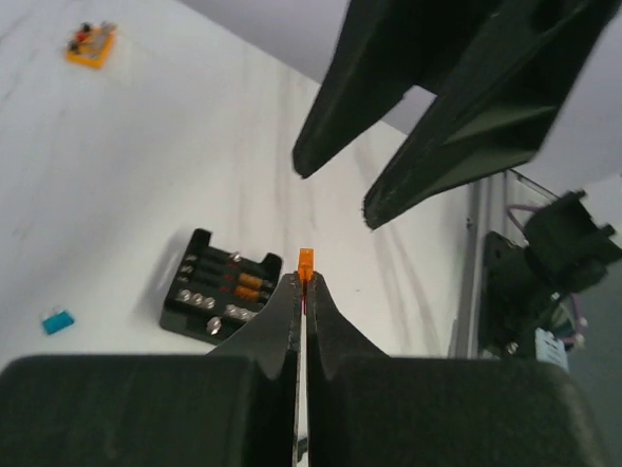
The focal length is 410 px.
camera to point (467, 74) distance pls
1. 75 millimeters 2. 129 millimeters 3. 25 millimeters 4. 44 millimeters
2. 129 millimeters
Depth-wise, which is further back, point (198, 414) or point (281, 31)?
1. point (281, 31) 2. point (198, 414)
1. point (281, 31)
How far does the camera sit from point (560, 79)?
1. 68 millimeters 2. 32 millimeters 3. 306 millimeters 4. 144 millimeters
4. 144 millimeters
Is point (403, 351) further back in the scene than point (209, 52)?
1. Yes 2. No
2. No
